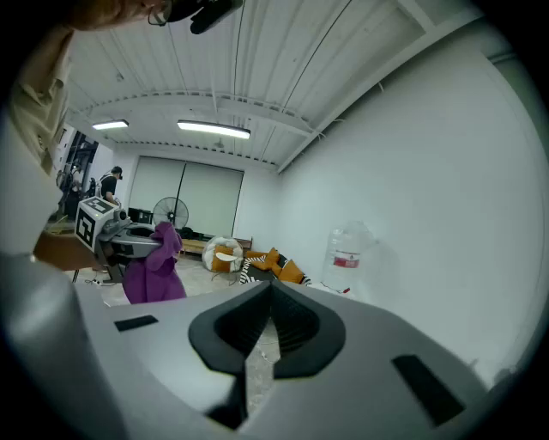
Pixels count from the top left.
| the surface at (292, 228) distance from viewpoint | 244.6 cm |
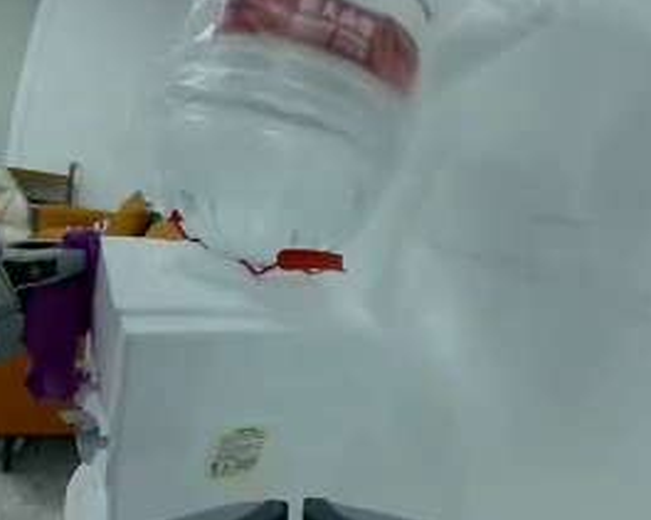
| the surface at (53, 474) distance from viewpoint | 87.7 cm |
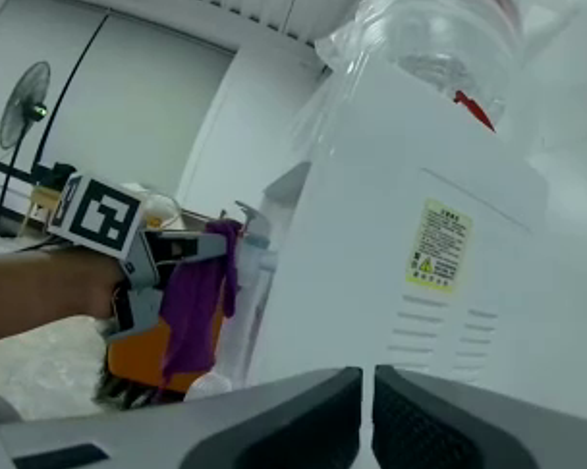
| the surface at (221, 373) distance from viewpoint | 43.6 cm |
